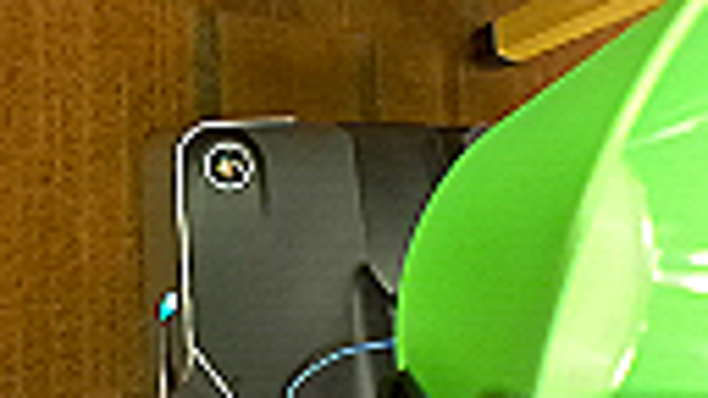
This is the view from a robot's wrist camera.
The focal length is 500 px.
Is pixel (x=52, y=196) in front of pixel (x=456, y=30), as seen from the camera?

yes

